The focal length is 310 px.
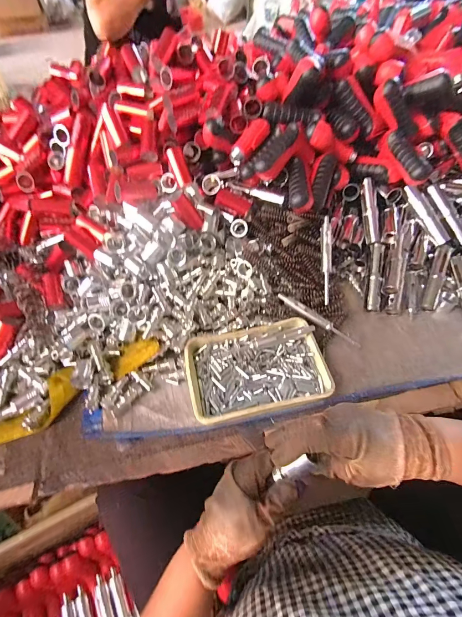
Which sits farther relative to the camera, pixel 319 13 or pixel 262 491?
pixel 319 13

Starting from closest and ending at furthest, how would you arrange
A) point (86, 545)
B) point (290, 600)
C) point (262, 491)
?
1. point (290, 600)
2. point (262, 491)
3. point (86, 545)

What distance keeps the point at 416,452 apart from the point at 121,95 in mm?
697

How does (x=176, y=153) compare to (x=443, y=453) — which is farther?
(x=176, y=153)

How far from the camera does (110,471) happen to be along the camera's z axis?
1.356 feet

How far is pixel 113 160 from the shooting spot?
549 mm

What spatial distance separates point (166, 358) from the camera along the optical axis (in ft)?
1.635

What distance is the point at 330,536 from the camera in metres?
0.371

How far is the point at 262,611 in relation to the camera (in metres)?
0.269

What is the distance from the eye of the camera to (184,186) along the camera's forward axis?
54.0 cm

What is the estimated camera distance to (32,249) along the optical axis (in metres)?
0.569

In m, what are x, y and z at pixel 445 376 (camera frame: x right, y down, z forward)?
(0.331, 0.105, 0.468)

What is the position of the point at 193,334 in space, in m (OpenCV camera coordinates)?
(-0.061, 0.043, 0.509)

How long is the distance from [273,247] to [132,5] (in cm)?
111.2

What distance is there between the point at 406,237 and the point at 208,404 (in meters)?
0.492

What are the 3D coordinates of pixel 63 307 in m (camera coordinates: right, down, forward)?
(-0.269, -0.002, 0.505)

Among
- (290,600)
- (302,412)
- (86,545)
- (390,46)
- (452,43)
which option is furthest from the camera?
(86,545)

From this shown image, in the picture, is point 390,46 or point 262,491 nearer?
point 262,491

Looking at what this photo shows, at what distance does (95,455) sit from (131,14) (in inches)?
54.38

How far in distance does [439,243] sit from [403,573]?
1.702 ft

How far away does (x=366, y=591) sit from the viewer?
9.97 inches

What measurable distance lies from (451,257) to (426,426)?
39.1 cm

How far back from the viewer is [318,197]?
54.3 centimetres
